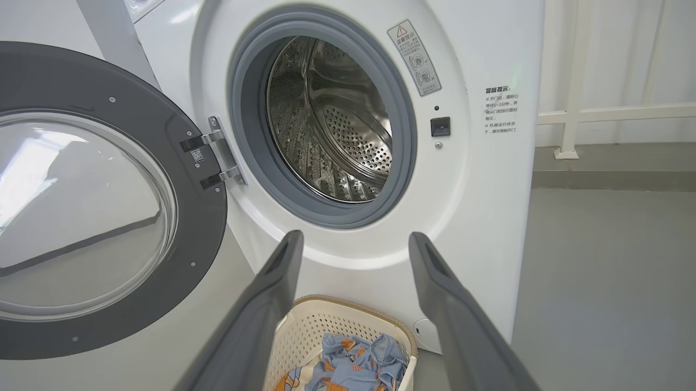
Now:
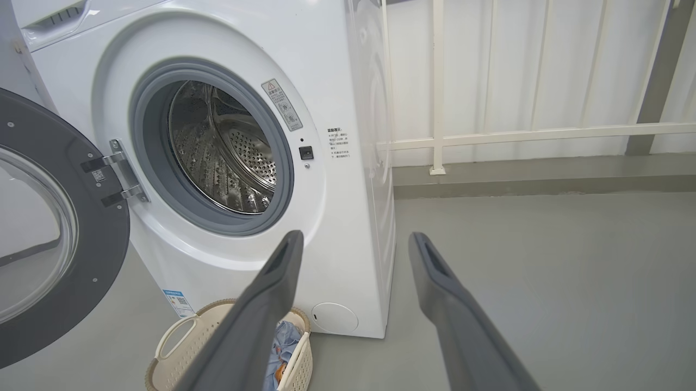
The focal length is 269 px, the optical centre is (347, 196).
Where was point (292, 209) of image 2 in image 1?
[408, 199]
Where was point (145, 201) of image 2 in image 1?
[243, 183]
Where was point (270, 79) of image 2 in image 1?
[402, 20]
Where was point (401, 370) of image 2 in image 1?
out of view
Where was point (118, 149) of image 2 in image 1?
[217, 126]
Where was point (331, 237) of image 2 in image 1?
[463, 242]
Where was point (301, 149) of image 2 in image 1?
[433, 121]
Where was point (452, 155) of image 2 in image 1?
[585, 134]
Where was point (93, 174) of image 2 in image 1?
[192, 153]
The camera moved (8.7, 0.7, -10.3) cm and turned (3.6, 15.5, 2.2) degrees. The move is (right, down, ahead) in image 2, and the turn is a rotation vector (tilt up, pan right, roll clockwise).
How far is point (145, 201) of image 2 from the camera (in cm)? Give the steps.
In image 1: (243, 183)
Lens distortion: small
With the camera's turn undone = (243, 183) rotated by (-3.6, -15.5, -2.2) degrees = (147, 205)
Shift in y = 205 - 201 = 4 px, too small to triangulate
Depth ≈ 57.1 cm
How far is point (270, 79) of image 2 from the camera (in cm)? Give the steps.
In image 1: (402, 20)
Lens distortion: small
With the camera's turn undone = (402, 20) rotated by (-3.6, -15.5, -2.2) degrees = (322, 45)
Shift in x = 322 - 270 = 52 px
Pixels from centre = 322 - 347 = -25 px
Depth = (focal length · move right - pixels from centre · move ahead) / shift = (269 · 8.7 - (-25) · (-10.3)) / 52 = (2340.3 - 257.5) / 52 = 2082.8 / 52 = 40.1 cm
